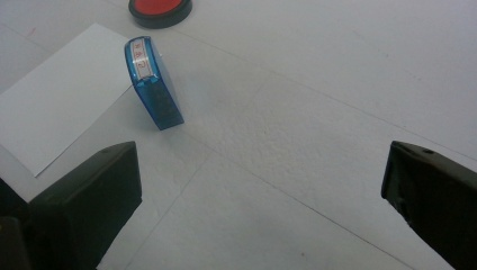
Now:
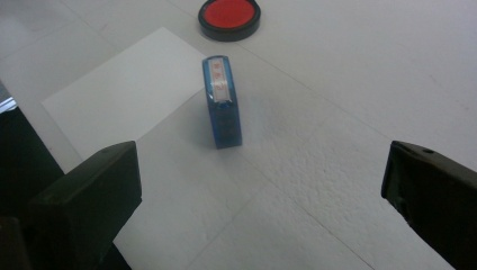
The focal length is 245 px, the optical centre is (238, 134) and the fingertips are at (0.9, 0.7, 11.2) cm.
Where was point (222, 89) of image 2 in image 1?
[144, 65]
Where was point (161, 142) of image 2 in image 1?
[104, 133]
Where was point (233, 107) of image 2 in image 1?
[160, 82]
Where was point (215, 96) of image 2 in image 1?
[138, 73]
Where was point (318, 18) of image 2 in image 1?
out of view
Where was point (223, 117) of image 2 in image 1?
[151, 94]
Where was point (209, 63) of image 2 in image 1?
[131, 45]
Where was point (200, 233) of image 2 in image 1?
[151, 211]
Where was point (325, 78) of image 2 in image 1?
[259, 48]
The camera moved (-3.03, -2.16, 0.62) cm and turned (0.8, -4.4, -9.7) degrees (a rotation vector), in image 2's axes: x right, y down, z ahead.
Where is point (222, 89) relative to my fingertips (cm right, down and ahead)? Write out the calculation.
In image 1: (144, 65)
Lens distortion: small
Corrected for the turn = (144, 65) rotated by (-0.8, 4.4, 9.7) degrees = (177, 57)
Shift in x = 177 - 222 = -45 px
Pixels from centre = 177 - 238 = -61 px
Depth = (focal length * move right - pixels from centre * move ahead) / shift = (245 * (-3.03) - (-61) * 0.62) / (-45) = (-742.35 - (-37.82)) / (-45) = -704.53 / (-45) = 15.7 cm
Right of the camera = (x - centre x) * depth / focal length = (222 - 238) * 15.7 / 245 = -1.0 cm
Down from the camera = (y - centre y) * depth / focal length = (89 - 134) * 15.7 / 245 = -2.9 cm
From the fingertips = (right, down, depth) - fingertips = (-1.0, -2.9, 15.7) - (0.9, 0.7, 11.2) = (-1.9, -3.6, 4.5) cm
If I closed now, would that point be between the fingertips? no
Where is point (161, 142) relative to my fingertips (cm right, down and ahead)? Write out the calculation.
In image 1: (104, 133)
Lens distortion: small
Corrected for the turn = (104, 133) rotated by (-0.8, 4.4, 9.7) degrees = (129, 116)
Shift in x = 129 - 161 = -32 px
Pixels from centre = 129 - 238 = -109 px
Depth = (focal length * move right - pixels from centre * move ahead) / shift = (245 * (-3.03) - (-109) * 0.62) / (-32) = (-742.35 - (-67.58)) / (-32) = -674.77 / (-32) = 21.1 cm
Right of the camera = (x - centre x) * depth / focal length = (161 - 238) * 21.1 / 245 = -6.6 cm
Down from the camera = (y - centre y) * depth / focal length = (142 - 134) * 21.1 / 245 = 0.7 cm
From the fingertips = (right, down, depth) - fingertips = (-6.6, 0.7, 21.1) - (0.9, 0.7, 11.2) = (-7.5, 0.0, 9.9) cm
If I closed now, would that point be between the fingertips? no
